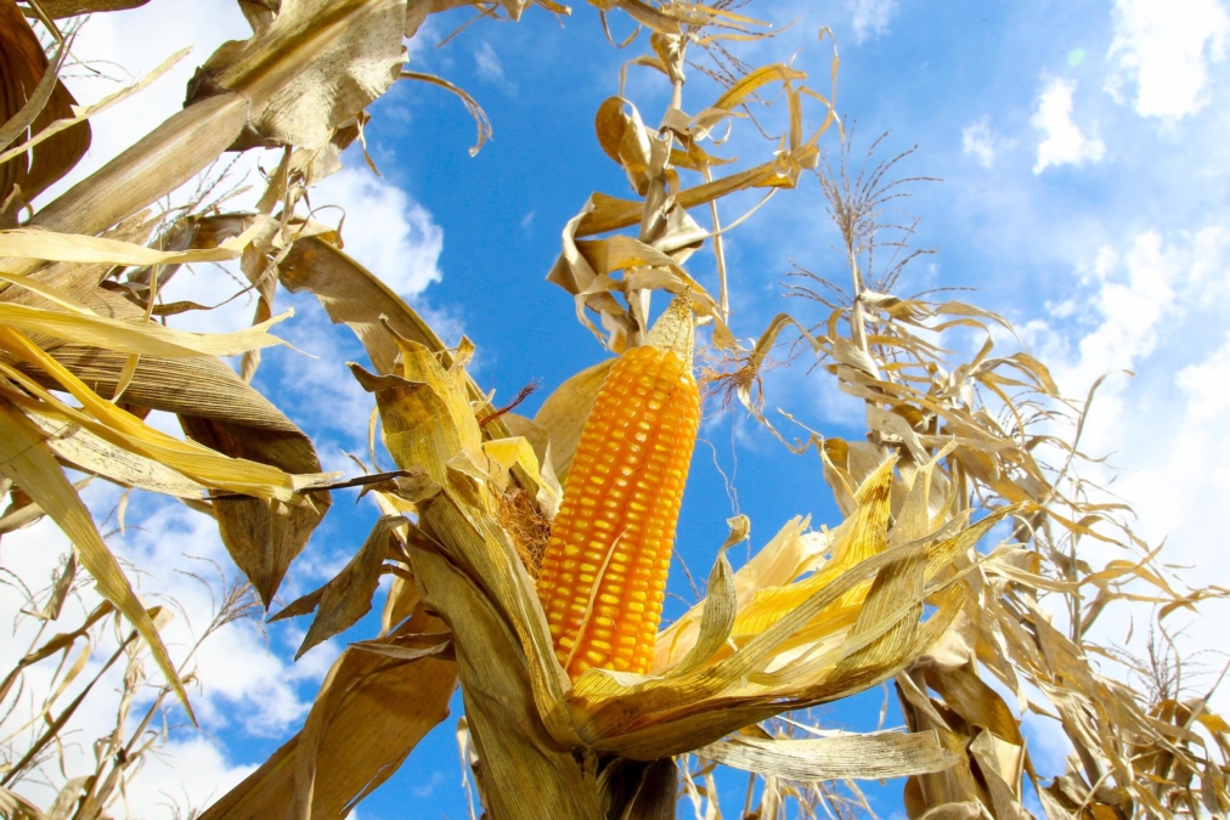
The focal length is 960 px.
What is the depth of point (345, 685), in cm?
46.9
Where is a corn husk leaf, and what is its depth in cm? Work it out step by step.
Position in the image: (834, 756)
Edge pixels: (697, 753), (954, 758)
Apparent span = √((954 - 697)² + (758 - 753)²) = 257 px
Real span ≈ 11.4 cm
Depth = focal length × real span / apparent span = 960 × 11.4 / 257 = 42.6 cm
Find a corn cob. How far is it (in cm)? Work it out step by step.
Position in the image: (624, 505)
Edge pixels: (584, 672), (680, 299)
Apparent span = √((680 - 584)² + (672 - 299)²) = 385 px
Real span ≈ 18.7 cm
Depth = focal length × real span / apparent span = 960 × 18.7 / 385 = 46.6 cm
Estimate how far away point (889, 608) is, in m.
0.390
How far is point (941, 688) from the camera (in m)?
0.640
